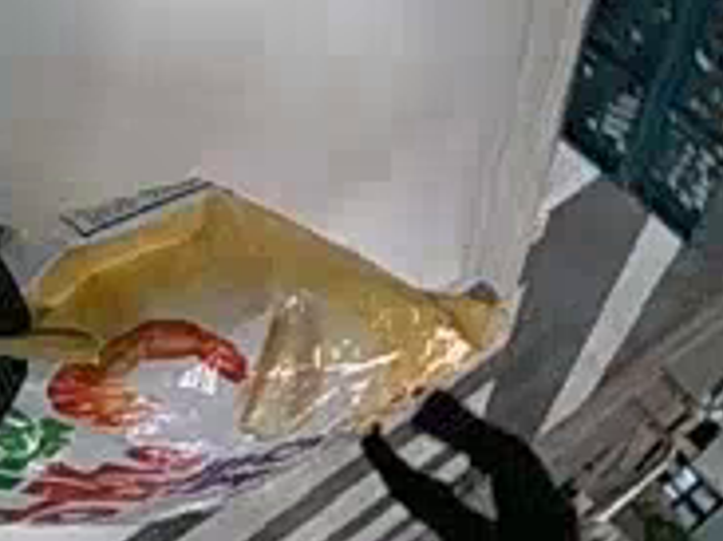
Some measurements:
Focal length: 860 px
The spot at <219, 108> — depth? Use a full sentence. The distance from the camera to the spot at <219, 108> comes out to 0.36 meters.
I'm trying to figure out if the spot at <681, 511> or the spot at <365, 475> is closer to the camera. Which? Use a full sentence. Depth-wise, of the spot at <681, 511> and the spot at <365, 475>, the nearer is the spot at <365, 475>.
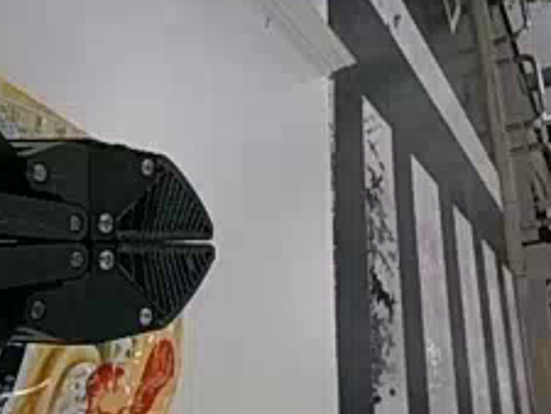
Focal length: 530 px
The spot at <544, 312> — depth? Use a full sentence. The distance from the camera to the spot at <544, 312> comes out to 6.81 meters.
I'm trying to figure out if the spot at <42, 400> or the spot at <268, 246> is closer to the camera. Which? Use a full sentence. Depth-wise, of the spot at <42, 400> and the spot at <268, 246>, the nearer is the spot at <42, 400>.
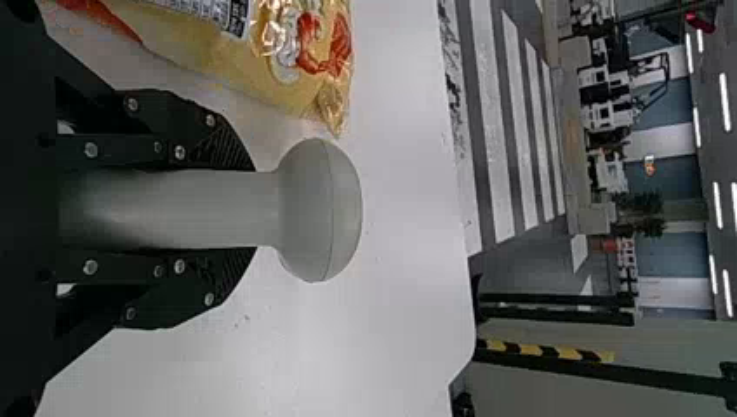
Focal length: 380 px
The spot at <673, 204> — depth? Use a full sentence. The distance from the camera to the spot at <673, 204> comes out to 11.84 meters.
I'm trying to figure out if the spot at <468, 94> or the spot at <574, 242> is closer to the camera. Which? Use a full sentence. Depth-wise, of the spot at <468, 94> and the spot at <574, 242>, the nearer is the spot at <468, 94>.
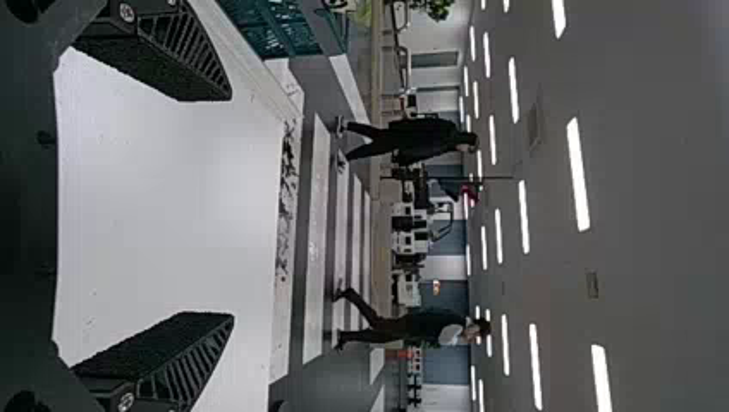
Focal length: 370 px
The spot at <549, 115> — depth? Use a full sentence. The distance from the camera to the spot at <549, 115> comes out to 5.11 meters.
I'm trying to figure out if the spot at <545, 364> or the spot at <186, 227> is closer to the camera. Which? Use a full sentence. Depth-wise, of the spot at <545, 364> and the spot at <186, 227>, the nearer is the spot at <186, 227>.
